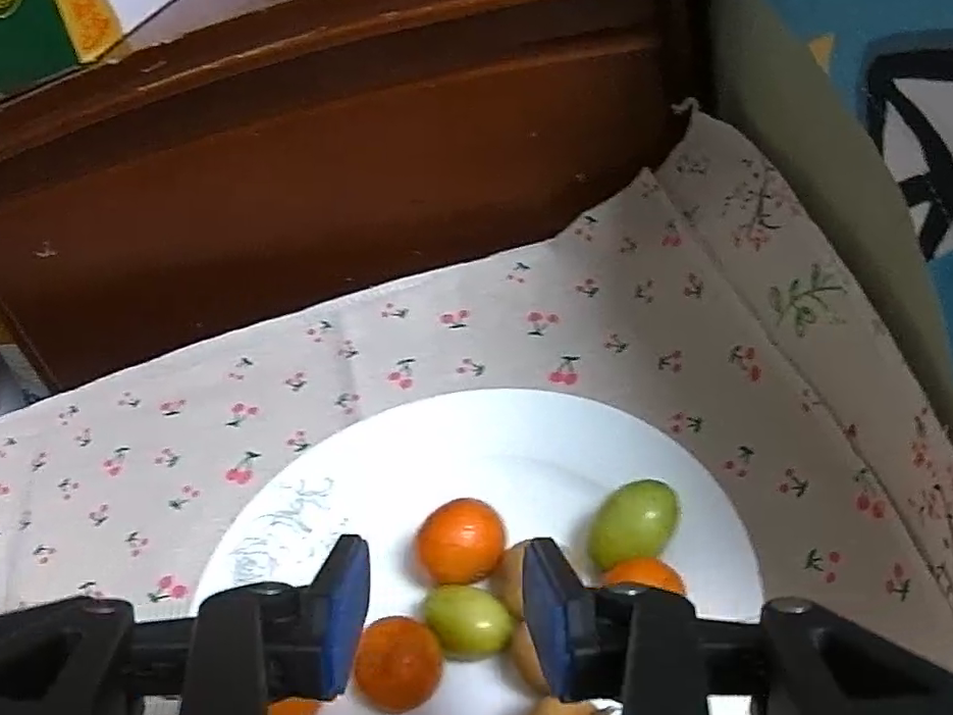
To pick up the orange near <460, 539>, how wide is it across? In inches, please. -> Approx. 1.2 in
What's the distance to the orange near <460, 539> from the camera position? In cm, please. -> Approx. 25.3 cm
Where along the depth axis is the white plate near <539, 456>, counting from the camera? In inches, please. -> Approx. 11.8 in
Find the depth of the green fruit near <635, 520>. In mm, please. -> Approx. 243 mm
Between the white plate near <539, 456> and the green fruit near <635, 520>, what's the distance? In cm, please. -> Approx. 6.4 cm
